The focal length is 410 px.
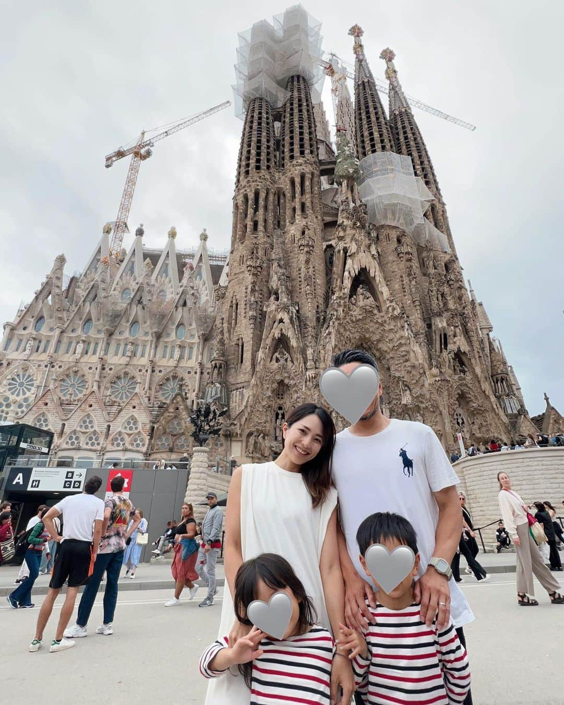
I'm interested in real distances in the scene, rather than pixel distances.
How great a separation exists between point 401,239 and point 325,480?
2994cm

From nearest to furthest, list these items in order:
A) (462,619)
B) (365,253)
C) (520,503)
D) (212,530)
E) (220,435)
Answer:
(462,619) → (520,503) → (212,530) → (220,435) → (365,253)

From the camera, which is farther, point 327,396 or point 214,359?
point 214,359

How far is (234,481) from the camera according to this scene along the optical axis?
1.72m

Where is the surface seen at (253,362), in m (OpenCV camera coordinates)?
(-1.64, 0.59, 23.48)

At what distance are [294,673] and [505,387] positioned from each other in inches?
1124

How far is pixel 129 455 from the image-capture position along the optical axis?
2573cm

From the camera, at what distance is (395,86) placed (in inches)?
1711

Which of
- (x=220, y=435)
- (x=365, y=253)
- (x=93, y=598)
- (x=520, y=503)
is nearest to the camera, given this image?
(x=93, y=598)

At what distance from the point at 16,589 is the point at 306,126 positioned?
36.2 meters

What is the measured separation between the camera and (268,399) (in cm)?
2197

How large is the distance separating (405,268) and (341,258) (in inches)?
188

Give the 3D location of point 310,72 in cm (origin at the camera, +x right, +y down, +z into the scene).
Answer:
(275, -2654, 3850)

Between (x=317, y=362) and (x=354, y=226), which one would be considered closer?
(x=317, y=362)

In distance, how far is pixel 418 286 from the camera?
26.9 metres

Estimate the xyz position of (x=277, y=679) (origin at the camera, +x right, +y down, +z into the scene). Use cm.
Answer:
(-1, 108, 135)

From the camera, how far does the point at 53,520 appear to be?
4.02 metres

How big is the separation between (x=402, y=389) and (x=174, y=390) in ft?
53.8

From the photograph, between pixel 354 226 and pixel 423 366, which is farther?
pixel 354 226

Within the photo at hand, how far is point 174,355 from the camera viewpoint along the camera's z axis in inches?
1243

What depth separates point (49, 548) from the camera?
11039mm

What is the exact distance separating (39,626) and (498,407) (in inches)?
962

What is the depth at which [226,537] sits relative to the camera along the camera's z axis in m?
1.55
